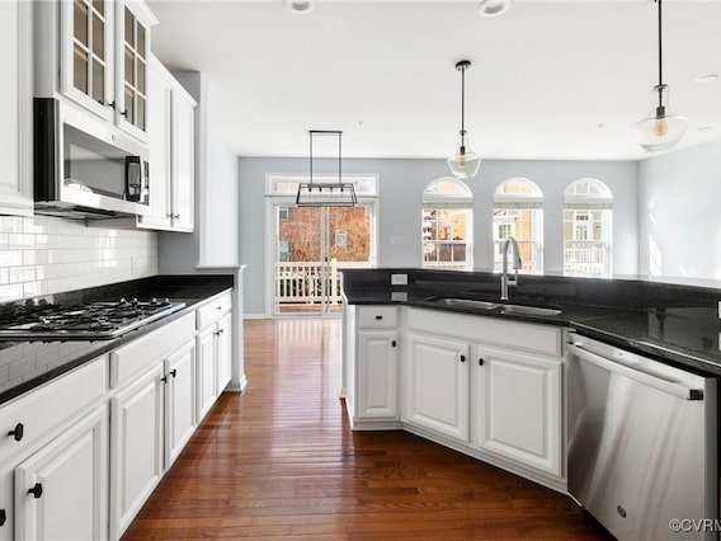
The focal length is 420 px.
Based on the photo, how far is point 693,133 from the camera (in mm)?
6036

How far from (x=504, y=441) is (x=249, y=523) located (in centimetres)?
133

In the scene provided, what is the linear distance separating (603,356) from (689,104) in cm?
459

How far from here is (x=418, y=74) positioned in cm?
375

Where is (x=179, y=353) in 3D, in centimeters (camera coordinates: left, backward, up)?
(97, -221, -45)

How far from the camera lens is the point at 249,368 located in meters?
4.25

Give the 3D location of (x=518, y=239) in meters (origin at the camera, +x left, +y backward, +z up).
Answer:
(-2.92, -7.94, 0.58)

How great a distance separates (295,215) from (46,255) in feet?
17.7

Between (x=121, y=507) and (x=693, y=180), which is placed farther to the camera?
(x=693, y=180)

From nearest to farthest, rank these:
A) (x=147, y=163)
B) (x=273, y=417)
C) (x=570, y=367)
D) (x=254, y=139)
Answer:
(x=570, y=367)
(x=147, y=163)
(x=273, y=417)
(x=254, y=139)

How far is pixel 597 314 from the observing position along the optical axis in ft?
7.31

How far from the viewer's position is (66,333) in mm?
1505

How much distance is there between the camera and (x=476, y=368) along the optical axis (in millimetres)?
2335

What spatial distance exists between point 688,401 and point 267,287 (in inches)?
250

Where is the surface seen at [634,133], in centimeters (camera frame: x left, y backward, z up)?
(-163, -258, 82)

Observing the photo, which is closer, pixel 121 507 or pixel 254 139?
pixel 121 507

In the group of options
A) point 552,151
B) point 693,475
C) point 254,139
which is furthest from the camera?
point 552,151

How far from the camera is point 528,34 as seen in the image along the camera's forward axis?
310 centimetres

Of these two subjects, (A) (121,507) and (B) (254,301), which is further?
(B) (254,301)

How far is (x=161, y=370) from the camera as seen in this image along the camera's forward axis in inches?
77.1

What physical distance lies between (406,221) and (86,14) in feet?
19.9

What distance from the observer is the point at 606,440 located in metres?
1.74

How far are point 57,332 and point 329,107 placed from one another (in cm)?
380
